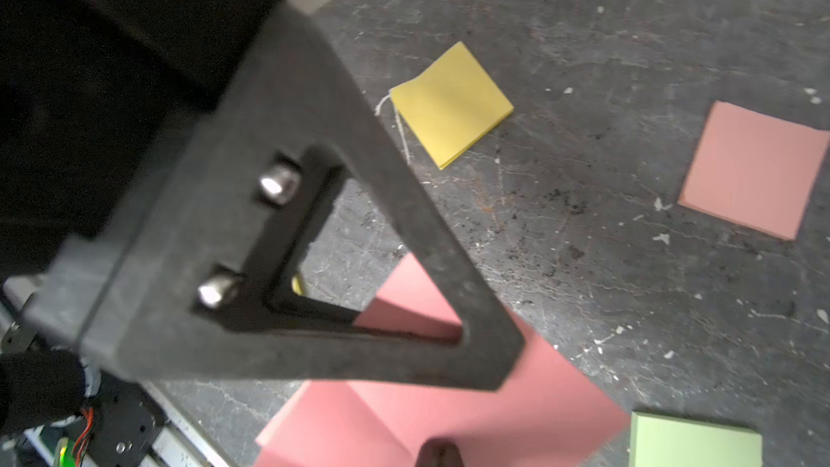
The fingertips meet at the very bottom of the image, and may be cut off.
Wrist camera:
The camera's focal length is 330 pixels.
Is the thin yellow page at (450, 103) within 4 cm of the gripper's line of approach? no
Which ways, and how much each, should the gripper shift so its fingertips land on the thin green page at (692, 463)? right 17.0 cm, down 12.7 cm and forward 8.9 cm
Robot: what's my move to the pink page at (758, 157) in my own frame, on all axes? right 22.9 cm, up 4.7 cm and forward 19.3 cm
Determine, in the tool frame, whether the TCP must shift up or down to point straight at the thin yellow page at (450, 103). up
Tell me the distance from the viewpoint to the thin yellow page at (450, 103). 28.8 cm
